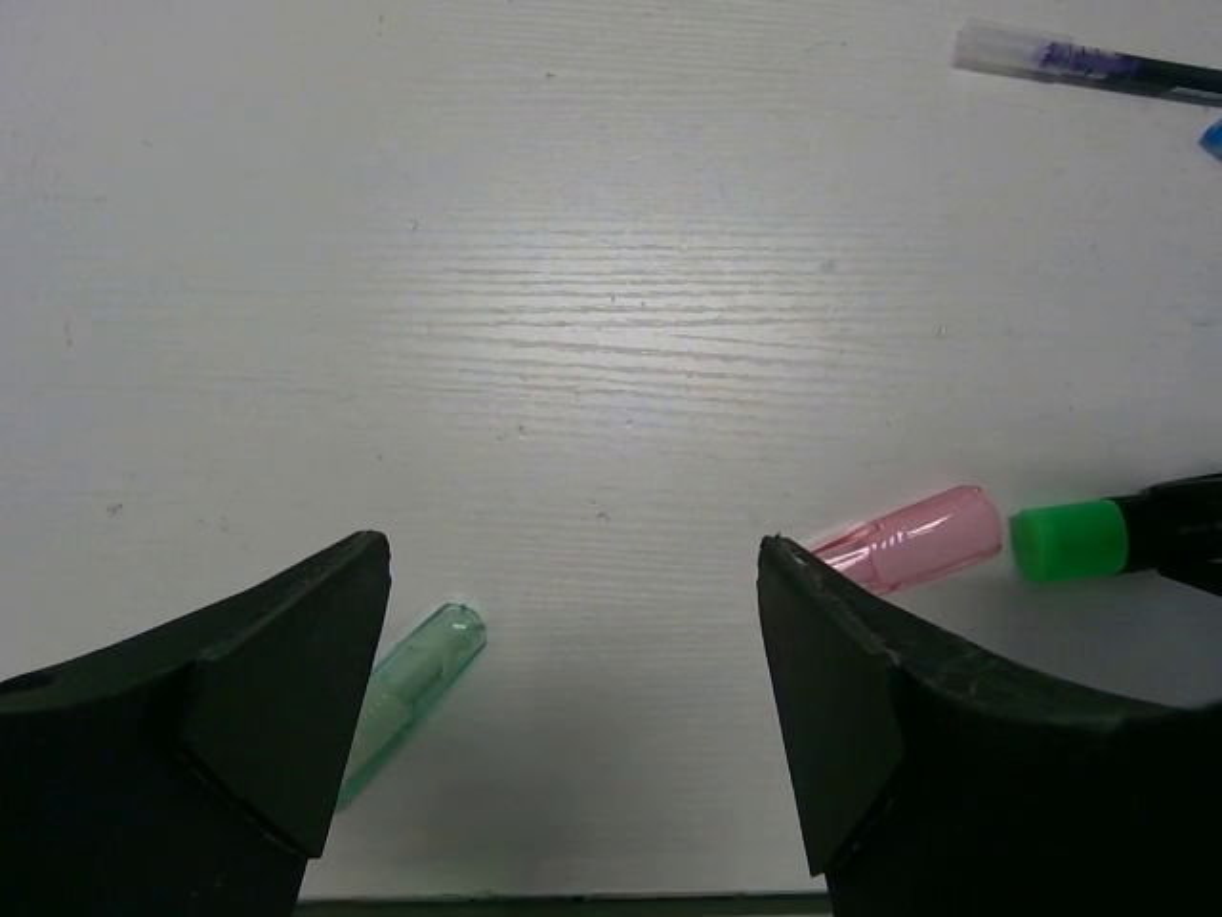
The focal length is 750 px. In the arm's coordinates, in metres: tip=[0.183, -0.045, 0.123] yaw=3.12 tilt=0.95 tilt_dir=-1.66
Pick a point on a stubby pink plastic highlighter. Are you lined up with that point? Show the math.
Stubby pink plastic highlighter: at (944, 533)
Spot straight below the gripper: (555, 535)
Gap right in the image ~ 0.136 m
Gap up in the image ~ 0.001 m
Image right, in the arm's axes = (cos(yaw), sin(yaw)) = (cos(3.12), sin(3.12)) = (-1.000, 0.022)
Image up, in the arm's axes = (-sin(yaw), cos(yaw)) = (-0.022, -1.000)
Move = gap right * image right + gap up * image up = 0.136 * (-1.000, 0.022) + 0.001 * (-0.022, -1.000) = (-0.136, 0.002) m
Goal = tip + move = (0.183, -0.045) + (-0.136, 0.002) = (0.047, -0.043) m
Distance to move = sqrt((-0.136)**2 + 0.002**2) = 0.136 m
Lined up (within 0.02 m)? 0.136 >= 0.02, so no
